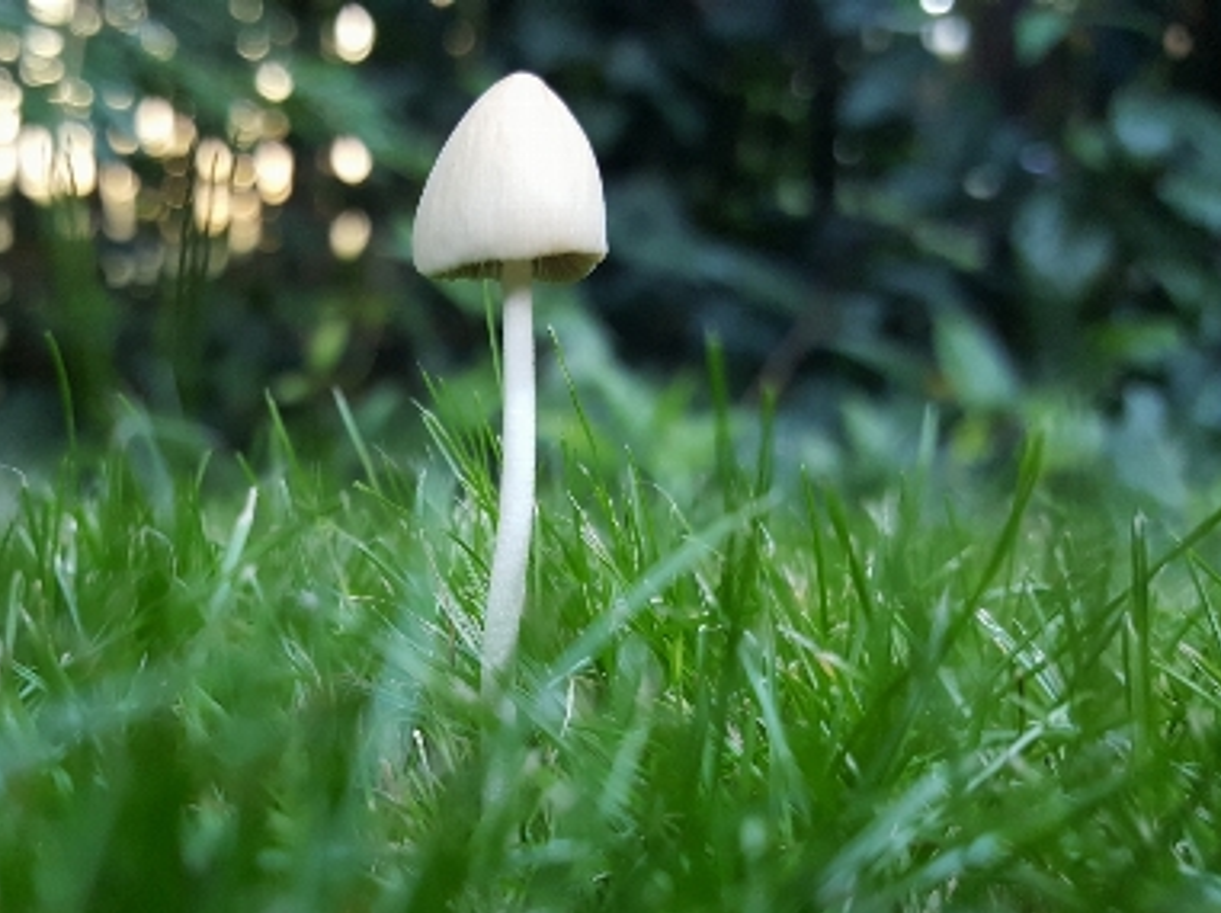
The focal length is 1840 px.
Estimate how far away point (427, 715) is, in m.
0.22
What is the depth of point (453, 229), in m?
0.23
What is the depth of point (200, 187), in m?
0.19
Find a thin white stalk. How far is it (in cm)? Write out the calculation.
Pixel: (514, 469)
Edges: (488, 680), (523, 264)
Size in the image = √((523 − 488)² + (680 − 264)²) = 417 px
Physical size ≈ 5.2 cm
Distance = focal length × physical size ÷ size in the image = 1840 × 5.2 ÷ 417 = 22.9 cm
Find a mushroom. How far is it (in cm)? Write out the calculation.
Pixel: (517, 241)
Edges: (498, 671), (517, 75)
Size in the image = √((517 − 498)² + (671 − 75)²) = 596 px
Physical size ≈ 7.3 cm
Distance = focal length × physical size ÷ size in the image = 1840 × 7.3 ÷ 596 = 22.5 cm
